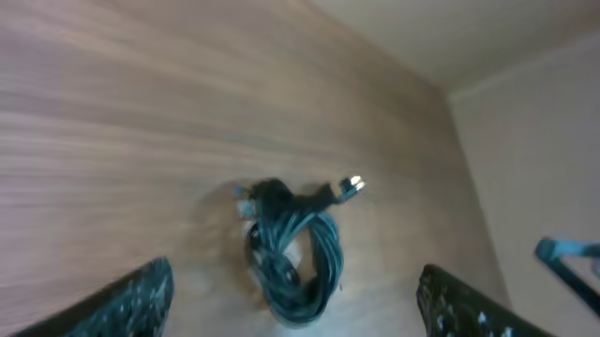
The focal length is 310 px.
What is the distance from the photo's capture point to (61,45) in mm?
193

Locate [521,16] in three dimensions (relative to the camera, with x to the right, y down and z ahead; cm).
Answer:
(39.3, -27.3, 53.4)

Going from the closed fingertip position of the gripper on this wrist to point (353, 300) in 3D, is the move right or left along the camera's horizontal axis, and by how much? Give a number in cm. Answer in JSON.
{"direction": "right", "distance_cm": 5.6}

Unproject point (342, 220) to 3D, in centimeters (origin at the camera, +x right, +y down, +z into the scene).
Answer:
(4.7, 5.7, 33.9)

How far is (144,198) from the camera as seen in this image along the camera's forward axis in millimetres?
201

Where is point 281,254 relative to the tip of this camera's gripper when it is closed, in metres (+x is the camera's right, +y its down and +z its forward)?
(-0.013, 0.028, 0.125)

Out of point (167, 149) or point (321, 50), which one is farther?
point (321, 50)

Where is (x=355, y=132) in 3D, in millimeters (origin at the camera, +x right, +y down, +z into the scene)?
(75, -51, 415)

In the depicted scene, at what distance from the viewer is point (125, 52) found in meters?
0.221

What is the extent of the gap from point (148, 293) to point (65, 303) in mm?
121

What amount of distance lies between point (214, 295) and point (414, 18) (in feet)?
1.667

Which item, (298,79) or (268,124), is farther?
(298,79)

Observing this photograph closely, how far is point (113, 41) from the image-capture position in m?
0.218

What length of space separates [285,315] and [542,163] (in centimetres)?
68.7

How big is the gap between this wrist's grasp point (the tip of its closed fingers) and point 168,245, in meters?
0.139

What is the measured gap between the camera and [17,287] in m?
0.147

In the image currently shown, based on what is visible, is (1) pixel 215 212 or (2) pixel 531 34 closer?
(1) pixel 215 212

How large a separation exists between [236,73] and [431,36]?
0.421 metres

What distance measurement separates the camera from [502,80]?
0.709 meters

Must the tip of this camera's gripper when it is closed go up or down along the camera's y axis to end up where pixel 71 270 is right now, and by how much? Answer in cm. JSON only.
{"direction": "down", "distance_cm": 2.1}

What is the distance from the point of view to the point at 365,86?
1.564ft

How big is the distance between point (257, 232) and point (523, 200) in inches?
26.99

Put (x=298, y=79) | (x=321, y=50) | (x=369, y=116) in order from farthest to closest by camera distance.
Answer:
(x=369, y=116) > (x=321, y=50) > (x=298, y=79)

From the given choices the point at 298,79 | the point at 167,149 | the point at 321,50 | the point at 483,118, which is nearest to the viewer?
the point at 167,149

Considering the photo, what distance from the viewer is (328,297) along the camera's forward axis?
253 millimetres

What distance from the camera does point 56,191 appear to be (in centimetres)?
16.9

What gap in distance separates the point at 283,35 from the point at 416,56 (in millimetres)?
353
